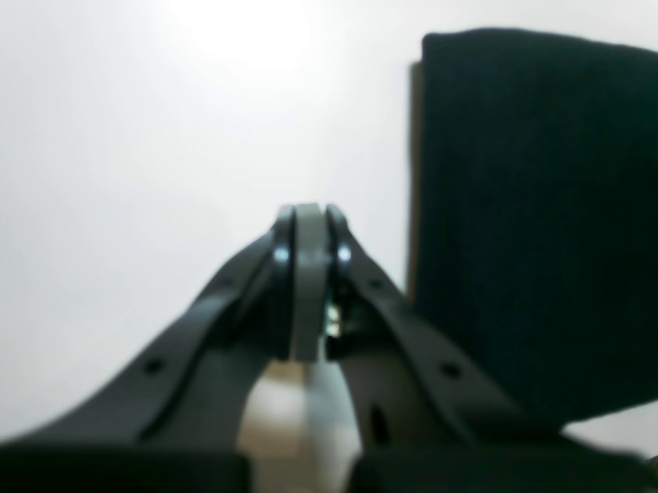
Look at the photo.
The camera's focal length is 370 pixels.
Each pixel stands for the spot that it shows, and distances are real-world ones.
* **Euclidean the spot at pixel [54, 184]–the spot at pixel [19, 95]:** 0.028 m
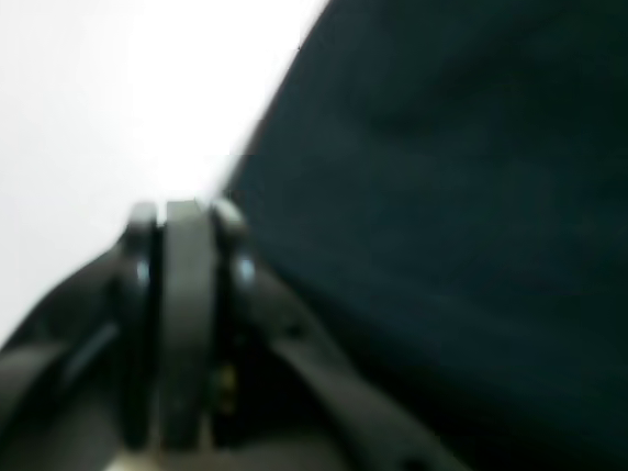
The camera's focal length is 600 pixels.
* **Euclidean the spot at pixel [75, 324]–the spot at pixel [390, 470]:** 0.047 m
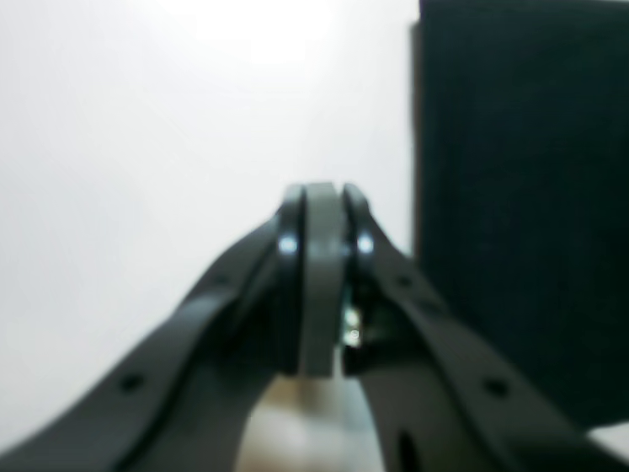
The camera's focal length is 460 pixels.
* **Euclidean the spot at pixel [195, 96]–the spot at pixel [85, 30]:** 0.036 m
